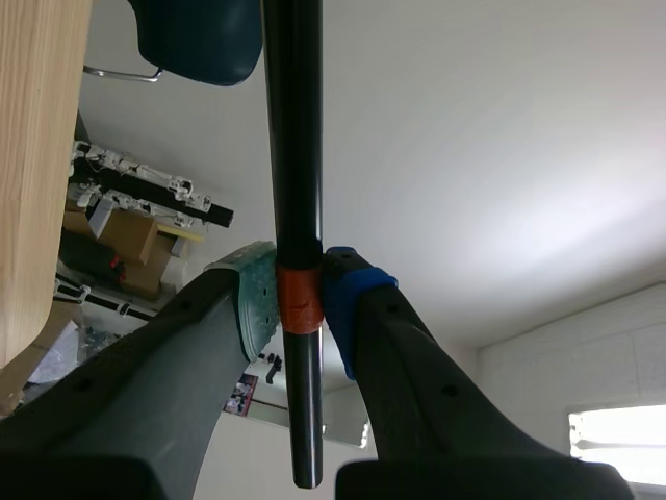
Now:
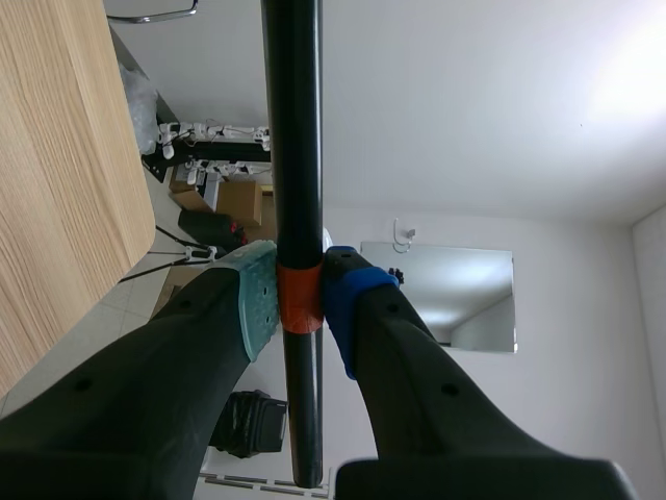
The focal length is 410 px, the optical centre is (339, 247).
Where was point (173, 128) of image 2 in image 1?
[81, 147]
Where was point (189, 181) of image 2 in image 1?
[80, 203]
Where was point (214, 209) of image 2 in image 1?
[98, 237]
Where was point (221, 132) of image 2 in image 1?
[134, 169]
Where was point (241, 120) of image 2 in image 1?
[161, 164]
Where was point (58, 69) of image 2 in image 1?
[9, 169]
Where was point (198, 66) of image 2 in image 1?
[132, 99]
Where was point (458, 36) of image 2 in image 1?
[385, 163]
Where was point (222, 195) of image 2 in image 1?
[111, 224]
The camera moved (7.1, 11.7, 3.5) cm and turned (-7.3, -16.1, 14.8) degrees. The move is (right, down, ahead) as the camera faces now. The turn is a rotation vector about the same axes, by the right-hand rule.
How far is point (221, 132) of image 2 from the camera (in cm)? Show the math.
Same point in image 1: (134, 169)
Lens distortion: small
Without the rotation = (134, 169) rotated by (7.3, 16.1, -14.8) degrees = (241, 162)
Disparity in y = 162 − 132 = 30 px
Pixels from centre = 162 − 247 = -85 px
Depth = (focal length × move down − pixels from centre × move ahead) ÷ disparity = (410 × 11.7 − (-85) × 3.5) ÷ 30 = (4797 − (-297.5)) ÷ 30 = 5094.5 ÷ 30 = 169.8 cm
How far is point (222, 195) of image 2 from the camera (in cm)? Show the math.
Same point in image 1: (111, 224)
Lens distortion: small
Without the rotation = (111, 224) rotated by (7.3, 16.1, -14.8) degrees = (238, 216)
Disparity in y = 216 − 195 = 21 px
Pixels from centre = 216 − 247 = -31 px
Depth = (focal length × move down − pixels from centre × move ahead) ÷ disparity = (410 × 11.7 − (-31) × 3.5) ÷ 21 = (4797 − (-108.5)) ÷ 21 = 4905.5 ÷ 21 = 233.6 cm
